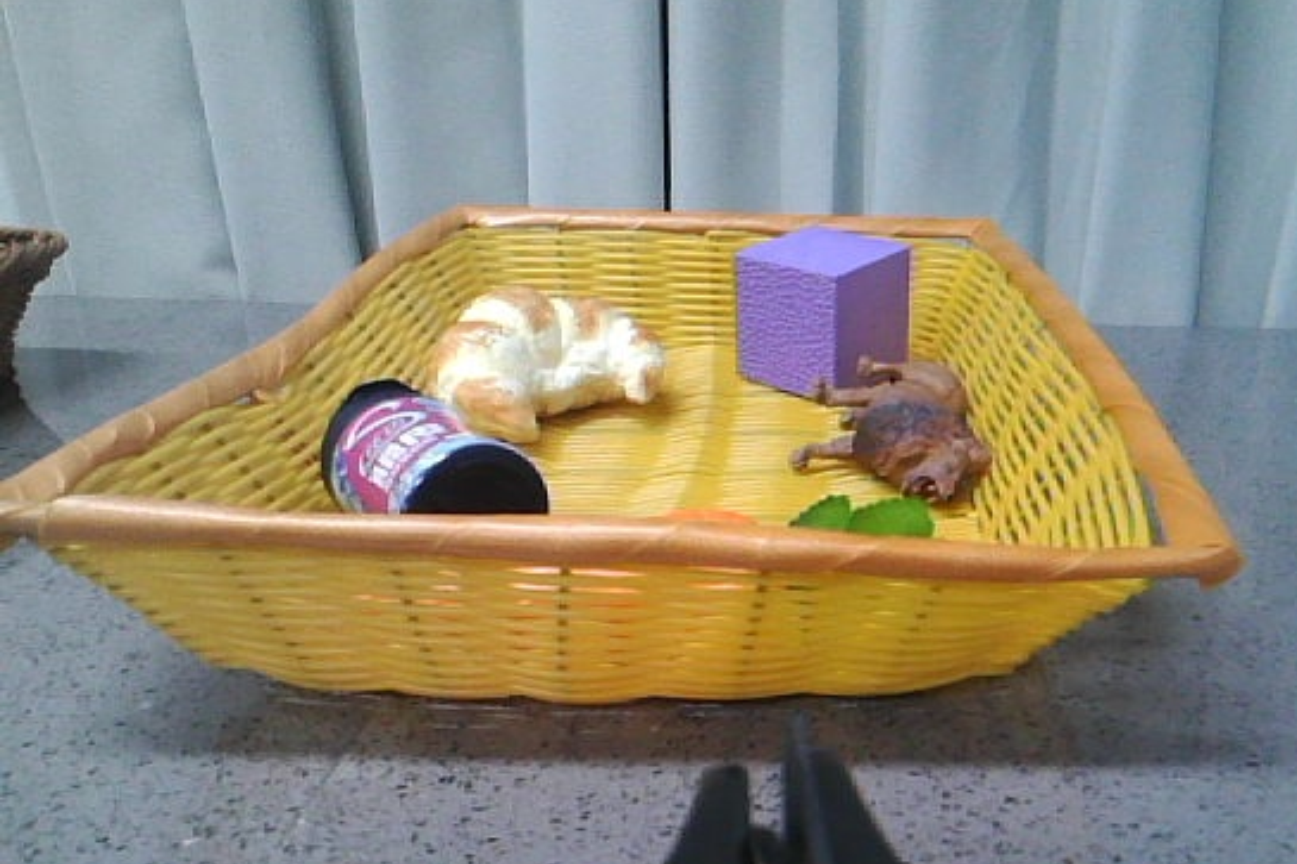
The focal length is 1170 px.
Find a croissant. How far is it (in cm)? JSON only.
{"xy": [546, 348], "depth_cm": 49.5}
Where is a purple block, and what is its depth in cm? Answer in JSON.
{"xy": [822, 305], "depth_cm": 50.8}
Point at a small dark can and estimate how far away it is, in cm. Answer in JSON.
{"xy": [431, 455], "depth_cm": 33.9}
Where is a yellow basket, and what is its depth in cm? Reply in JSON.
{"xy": [572, 596], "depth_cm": 26.9}
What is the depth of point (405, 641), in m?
0.286
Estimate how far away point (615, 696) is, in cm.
30.3
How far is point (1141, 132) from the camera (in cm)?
69.0
